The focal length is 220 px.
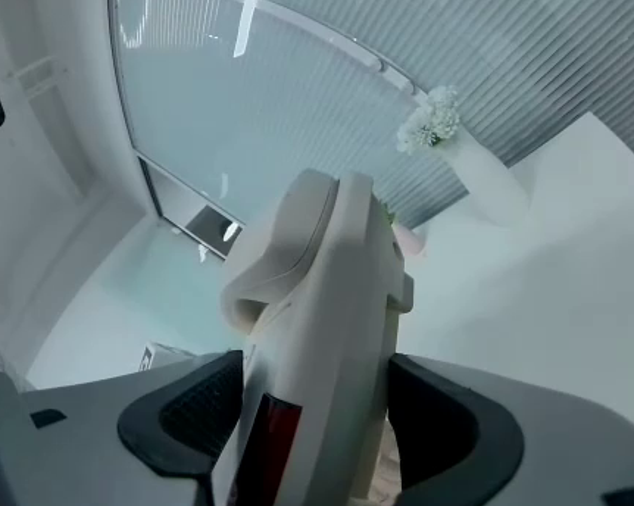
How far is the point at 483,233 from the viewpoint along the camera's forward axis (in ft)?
1.405

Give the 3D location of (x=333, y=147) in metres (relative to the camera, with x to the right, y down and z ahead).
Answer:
(0.055, -0.348, 0.688)

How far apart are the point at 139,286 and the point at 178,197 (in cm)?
85.0

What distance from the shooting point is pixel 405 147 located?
357 millimetres

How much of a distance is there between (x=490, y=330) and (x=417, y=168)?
50.0 centimetres

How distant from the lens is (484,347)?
0.986 feet

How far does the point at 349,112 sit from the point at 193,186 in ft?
3.299

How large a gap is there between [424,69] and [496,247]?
450mm

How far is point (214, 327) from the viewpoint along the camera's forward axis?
1780 millimetres

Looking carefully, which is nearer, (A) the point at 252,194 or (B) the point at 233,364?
(B) the point at 233,364

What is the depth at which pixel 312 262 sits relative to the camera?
90 millimetres

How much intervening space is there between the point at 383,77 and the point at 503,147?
1.214 feet

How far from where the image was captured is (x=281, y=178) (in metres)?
0.883

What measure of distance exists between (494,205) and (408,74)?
15.14 inches

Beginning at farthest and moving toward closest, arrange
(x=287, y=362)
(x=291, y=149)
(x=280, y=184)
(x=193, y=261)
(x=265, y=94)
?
(x=193, y=261) > (x=280, y=184) > (x=291, y=149) > (x=265, y=94) > (x=287, y=362)

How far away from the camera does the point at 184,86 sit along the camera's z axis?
667mm

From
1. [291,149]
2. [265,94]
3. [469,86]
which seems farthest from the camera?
[291,149]

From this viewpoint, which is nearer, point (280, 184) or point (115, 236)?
point (280, 184)

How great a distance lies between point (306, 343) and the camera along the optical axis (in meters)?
0.077

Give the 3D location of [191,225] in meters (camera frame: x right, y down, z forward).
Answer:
(-1.206, -0.255, 1.958)

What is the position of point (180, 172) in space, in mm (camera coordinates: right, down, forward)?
(-792, -459, 1113)

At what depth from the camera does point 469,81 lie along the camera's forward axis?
38.5 centimetres
